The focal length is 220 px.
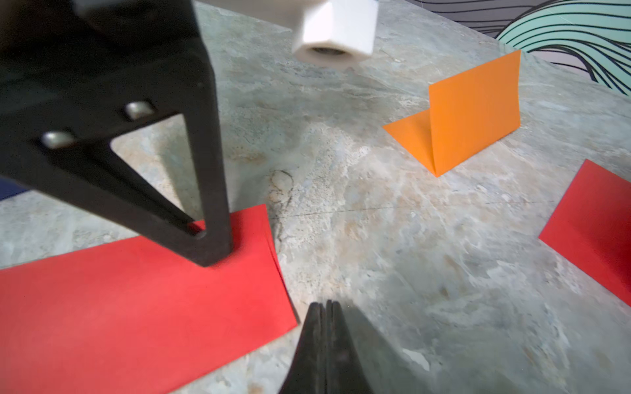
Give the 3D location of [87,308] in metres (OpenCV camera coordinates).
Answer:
(-0.098, 0.044, 0.092)

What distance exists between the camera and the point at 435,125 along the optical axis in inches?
5.80

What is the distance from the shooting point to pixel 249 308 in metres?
0.097

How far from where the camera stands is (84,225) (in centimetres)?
11.6

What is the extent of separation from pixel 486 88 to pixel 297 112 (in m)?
0.145

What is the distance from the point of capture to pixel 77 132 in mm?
61

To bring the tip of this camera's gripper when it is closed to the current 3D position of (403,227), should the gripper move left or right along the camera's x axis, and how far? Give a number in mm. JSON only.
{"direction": "right", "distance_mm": 48}

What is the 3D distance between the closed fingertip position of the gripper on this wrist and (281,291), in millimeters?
22

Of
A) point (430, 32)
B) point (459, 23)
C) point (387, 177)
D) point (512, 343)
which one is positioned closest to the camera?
point (512, 343)

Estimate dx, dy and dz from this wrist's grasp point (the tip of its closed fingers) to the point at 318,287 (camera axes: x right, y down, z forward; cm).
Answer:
(-0.2, -0.9, 1.0)

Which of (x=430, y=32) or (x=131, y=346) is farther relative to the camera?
(x=430, y=32)

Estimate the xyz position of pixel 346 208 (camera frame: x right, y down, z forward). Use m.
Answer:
(0.015, 0.008, 0.134)

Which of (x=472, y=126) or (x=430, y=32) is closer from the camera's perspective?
(x=472, y=126)

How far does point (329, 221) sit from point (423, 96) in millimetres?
173

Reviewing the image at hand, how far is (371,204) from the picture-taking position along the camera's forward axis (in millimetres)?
138

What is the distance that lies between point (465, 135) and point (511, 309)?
11.0 centimetres

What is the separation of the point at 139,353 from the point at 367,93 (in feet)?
0.757

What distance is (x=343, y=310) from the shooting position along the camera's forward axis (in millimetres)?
101

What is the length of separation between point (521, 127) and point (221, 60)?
300 mm

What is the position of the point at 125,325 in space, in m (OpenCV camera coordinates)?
(-0.080, 0.050, 0.090)

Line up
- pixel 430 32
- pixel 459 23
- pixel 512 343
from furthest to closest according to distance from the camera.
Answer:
1. pixel 459 23
2. pixel 430 32
3. pixel 512 343

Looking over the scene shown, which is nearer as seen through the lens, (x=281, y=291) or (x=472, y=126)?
(x=281, y=291)

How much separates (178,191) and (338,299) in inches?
4.20

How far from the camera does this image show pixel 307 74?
226 mm

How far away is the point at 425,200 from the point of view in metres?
0.145

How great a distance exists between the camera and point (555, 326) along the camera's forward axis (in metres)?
0.107

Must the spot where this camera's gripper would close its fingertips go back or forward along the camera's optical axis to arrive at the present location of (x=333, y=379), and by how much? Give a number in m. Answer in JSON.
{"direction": "back", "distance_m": 0.035}
